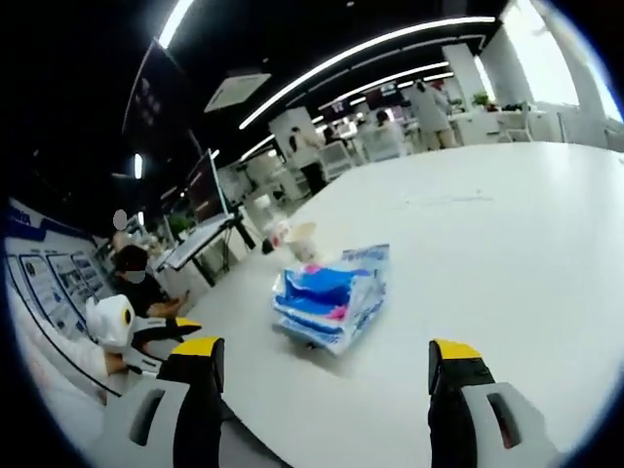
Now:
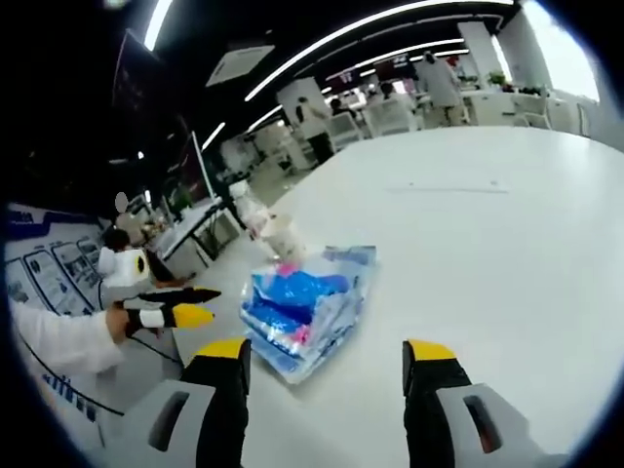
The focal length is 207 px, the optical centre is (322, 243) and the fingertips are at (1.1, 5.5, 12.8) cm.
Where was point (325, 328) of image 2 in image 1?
[358, 306]
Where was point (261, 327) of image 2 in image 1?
[296, 314]
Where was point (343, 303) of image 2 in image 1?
[369, 288]
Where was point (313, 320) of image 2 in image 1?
[350, 298]
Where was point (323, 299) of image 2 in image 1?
[356, 280]
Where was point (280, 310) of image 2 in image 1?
[312, 298]
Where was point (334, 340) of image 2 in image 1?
[367, 316]
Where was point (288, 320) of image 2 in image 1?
[321, 305]
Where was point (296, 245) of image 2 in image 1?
[316, 251]
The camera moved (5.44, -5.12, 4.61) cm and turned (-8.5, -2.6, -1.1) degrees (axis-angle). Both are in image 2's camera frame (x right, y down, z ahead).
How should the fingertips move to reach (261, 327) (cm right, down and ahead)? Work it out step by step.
Match in image 1: (296, 314)
Lens distortion: too large to triangulate
Depth by eye ≈ 24.2 cm
Right of the camera ≈ -7.8 cm
Down from the camera ≈ 10.8 cm
From the fingertips = (right, down, depth) − fingertips = (-7.8, 10.8, 24.2) − (1.1, 5.5, 12.8) = (-8.9, 5.3, 11.4) cm
Between the fingers? no
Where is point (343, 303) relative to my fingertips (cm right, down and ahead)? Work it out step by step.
Match in image 1: (369, 288)
Lens distortion: small
Corrected for the turn = (369, 288) rotated by (8.5, 2.6, 1.1) degrees = (377, 258)
Shift in y = 258 − 303 = -45 px
Pixels from centre = 258 − 243 = 15 px
Depth = (focal length × move down − pixels from centre × move ahead) ÷ shift = (207 × (-5.12) − 15 × 4.61) ÷ (-45) = (-1059.84 − 69.15) ÷ (-45) = -1128.99 ÷ (-45) = 25.1 cm
Right of the camera ≈ 2.6 cm
Down from the camera ≈ 7.6 cm
From the fingertips = (right, down, depth) − fingertips = (2.6, 7.6, 25.1) − (1.1, 5.5, 12.8) = (1.5, 2.1, 12.3) cm
Between the fingers? no
